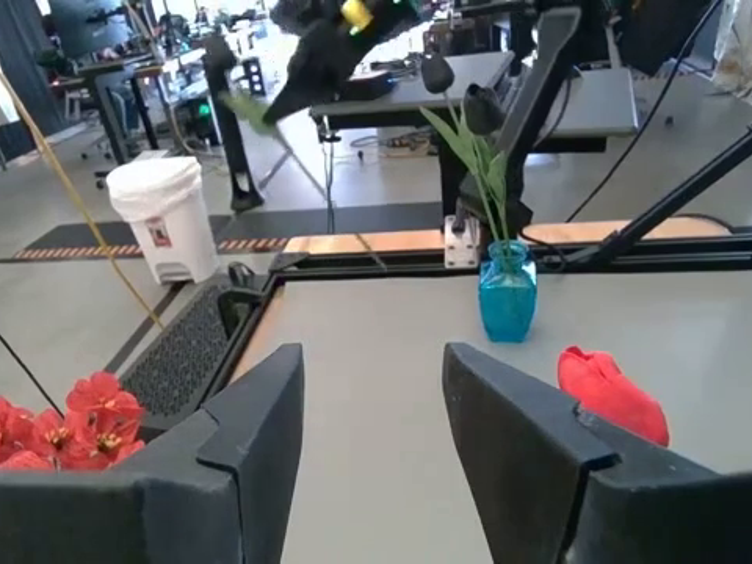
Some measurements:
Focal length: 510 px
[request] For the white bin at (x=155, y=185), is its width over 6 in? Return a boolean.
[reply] True
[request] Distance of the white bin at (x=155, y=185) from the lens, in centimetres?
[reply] Depth: 232.1 cm.
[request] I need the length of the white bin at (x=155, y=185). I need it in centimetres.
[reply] Roughly 61.5 cm.
